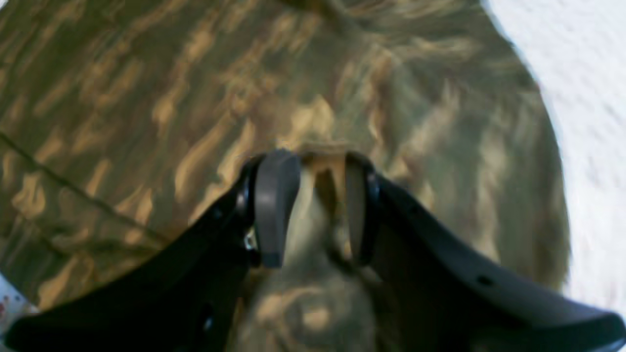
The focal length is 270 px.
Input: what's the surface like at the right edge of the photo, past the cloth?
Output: White with a grey speckled pattern
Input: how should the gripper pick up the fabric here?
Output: Pinch a raised fold between the fingertips and lift slowly so it doesn't slip out.
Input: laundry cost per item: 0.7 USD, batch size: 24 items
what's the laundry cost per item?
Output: 0.7 USD
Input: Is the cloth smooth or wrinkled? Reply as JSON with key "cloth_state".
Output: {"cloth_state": "wrinkled"}
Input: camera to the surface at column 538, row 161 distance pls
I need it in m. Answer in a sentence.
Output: The depth is 0.226 m.
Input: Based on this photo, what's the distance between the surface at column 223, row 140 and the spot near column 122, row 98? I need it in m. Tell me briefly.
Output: 0.109 m or so.
